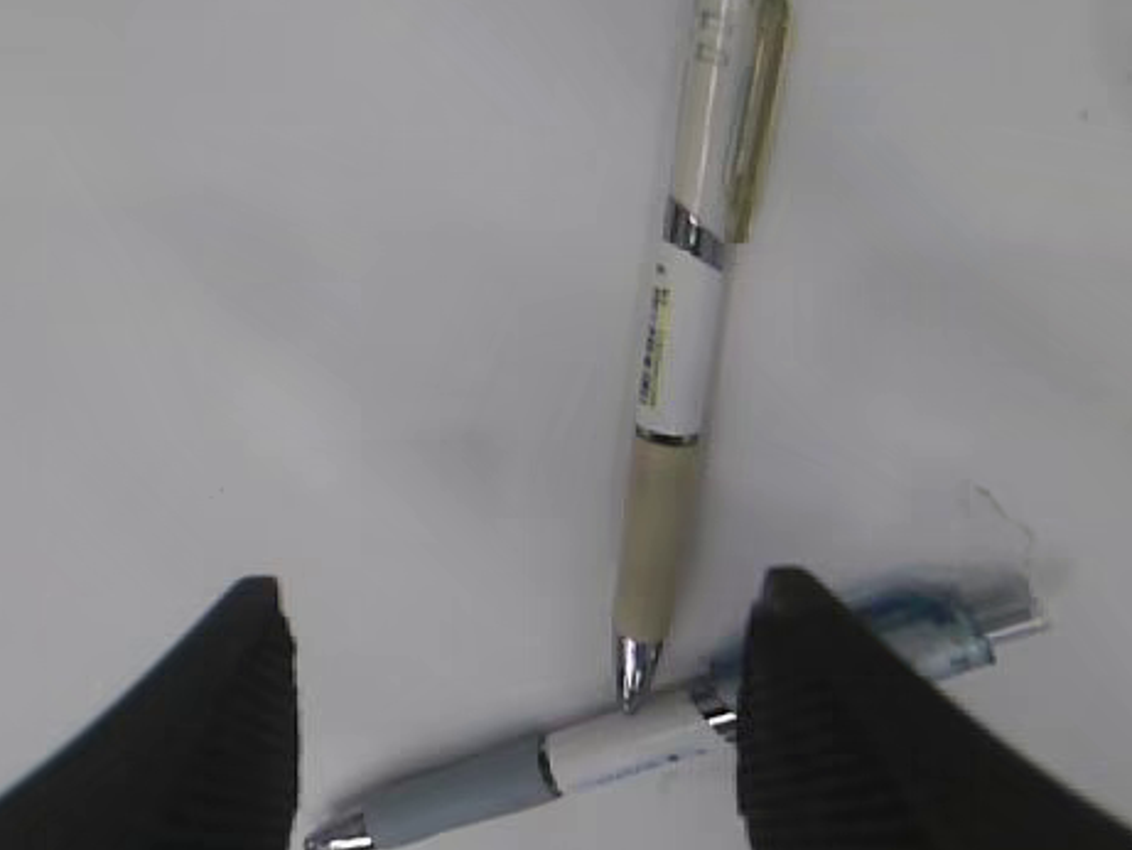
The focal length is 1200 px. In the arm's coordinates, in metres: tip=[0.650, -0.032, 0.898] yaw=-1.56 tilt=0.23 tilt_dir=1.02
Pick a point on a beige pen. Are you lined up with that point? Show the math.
Beige pen: at (678, 337)
Spot straight below the gripper: (611, 317)
Gap right in the image ≈ 0.013 m
Gap up in the image ≈ -0.001 m
Image right, in the arm's axes = (cos(yaw), sin(yaw)) = (cos(-1.56), sin(-1.56)) = (0.011, -1.000)
Image up, in the arm's axes = (-sin(yaw), cos(yaw)) = (1.000, 0.011)
Move = gap right · image right + gap up · image up = 0.013 · (0.011, -1.000) + (-0.001) · (1.000, 0.011) = (-0.001, -0.013) m
Target = tip + move = (0.650, -0.032) + (-0.001, -0.013) = (0.649, -0.045) m
Length of the move = √((-0.001)² + (-0.013)²) = 0.013 m
Lined up (within 0.02 m)? 0.013 < 0.02, so yes
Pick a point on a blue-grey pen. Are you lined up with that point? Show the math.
Blue-grey pen: at (543, 755)
Spot straight below the gripper: (611, 317)
Gap right in the image ≈ -0.010 m
Gap up in the image ≈ -0.086 m
Image right, in the arm's axes = (cos(yaw), sin(yaw)) = (cos(-1.56), sin(-1.56)) = (0.011, -1.000)
Image up, in the arm's axes = (-sin(yaw), cos(yaw)) = (1.000, 0.011)
Move = gap right · image right + gap up · image up = -0.010 · (0.011, -1.000) + (-0.086) · (1.000, 0.011) = (-0.086, 0.009) m
Target = tip + move = (0.650, -0.032) + (-0.086, 0.009) = (0.564, -0.023) m
Length of the move = √((-0.086)² + 0.009²) = 0.086 m
Lined up (within 0.02 m)? 0.086 ≥ 0.02, so no
